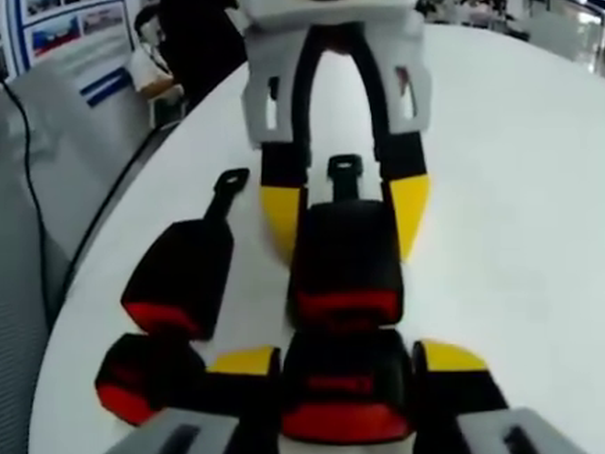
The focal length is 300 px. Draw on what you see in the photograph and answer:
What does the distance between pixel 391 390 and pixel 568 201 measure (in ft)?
0.703

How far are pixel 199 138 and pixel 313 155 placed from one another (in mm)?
165

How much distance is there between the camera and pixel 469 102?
1.041ft

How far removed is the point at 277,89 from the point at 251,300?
0.365 feet

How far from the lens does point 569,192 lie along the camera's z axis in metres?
0.172

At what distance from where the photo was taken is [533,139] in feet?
0.776

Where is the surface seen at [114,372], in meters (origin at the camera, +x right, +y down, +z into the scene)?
(-0.086, 0.065, 0.100)

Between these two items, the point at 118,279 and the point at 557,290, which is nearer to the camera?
the point at 557,290

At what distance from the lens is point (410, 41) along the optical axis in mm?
114

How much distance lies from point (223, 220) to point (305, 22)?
0.123m

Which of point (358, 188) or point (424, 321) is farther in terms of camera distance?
point (358, 188)

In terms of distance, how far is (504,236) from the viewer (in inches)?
6.21

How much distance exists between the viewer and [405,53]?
117 millimetres

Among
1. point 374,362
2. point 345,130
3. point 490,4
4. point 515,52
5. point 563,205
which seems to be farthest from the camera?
point 490,4

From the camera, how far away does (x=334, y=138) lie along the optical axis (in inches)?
10.95

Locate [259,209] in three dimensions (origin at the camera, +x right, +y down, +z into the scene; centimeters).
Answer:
(-3.2, -1.3, 21.4)

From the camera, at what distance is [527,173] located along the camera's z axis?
19.8 cm

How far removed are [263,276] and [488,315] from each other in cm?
12.7

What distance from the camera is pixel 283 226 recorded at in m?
0.153

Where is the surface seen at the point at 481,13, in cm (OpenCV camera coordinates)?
(270.3, -338.3, 305.2)

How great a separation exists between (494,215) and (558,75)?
640mm

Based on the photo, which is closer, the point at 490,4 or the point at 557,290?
the point at 557,290

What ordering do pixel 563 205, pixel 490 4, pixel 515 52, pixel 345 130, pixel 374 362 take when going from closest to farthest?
1. pixel 374 362
2. pixel 563 205
3. pixel 345 130
4. pixel 515 52
5. pixel 490 4
